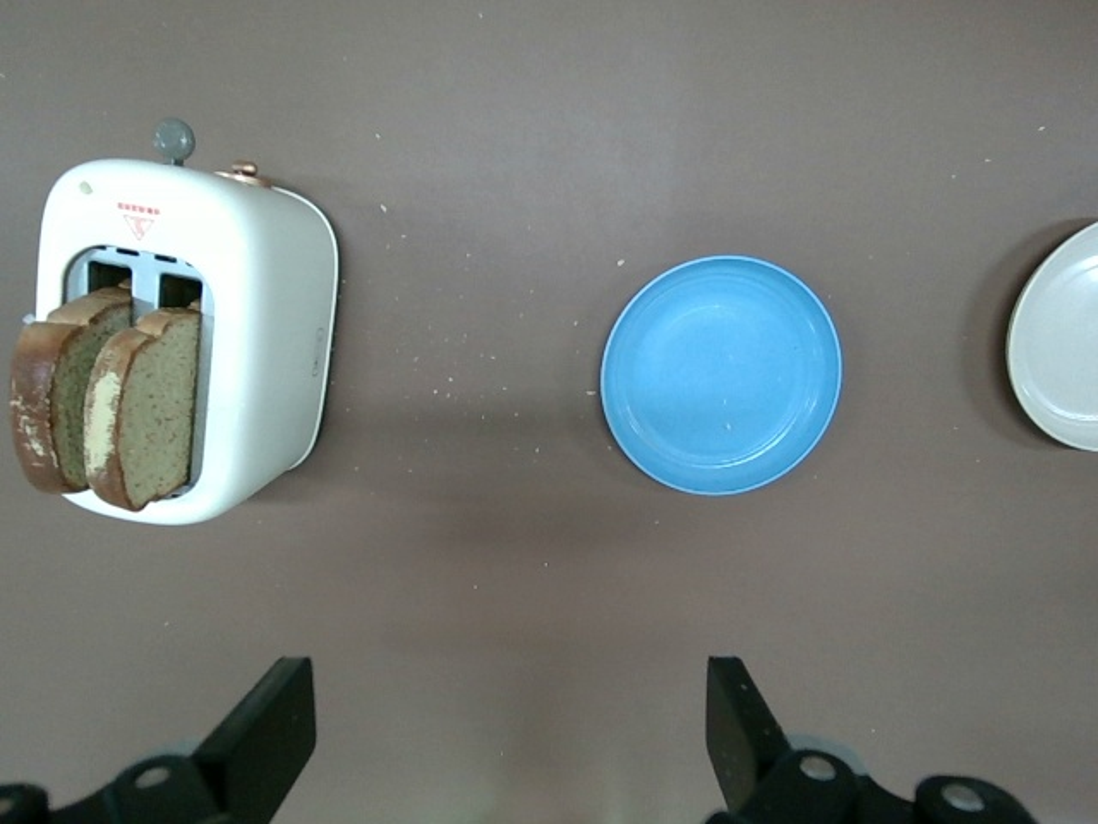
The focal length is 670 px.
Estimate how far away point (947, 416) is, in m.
0.579
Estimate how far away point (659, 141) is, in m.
0.526
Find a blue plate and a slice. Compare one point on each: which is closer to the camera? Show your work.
Blue plate: at (723, 361), depth ≈ 56.0 cm
Slice: at (59, 347), depth ≈ 33.6 cm
Comparison: 33.6 < 56.0
Answer: slice
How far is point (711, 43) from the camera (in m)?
0.511
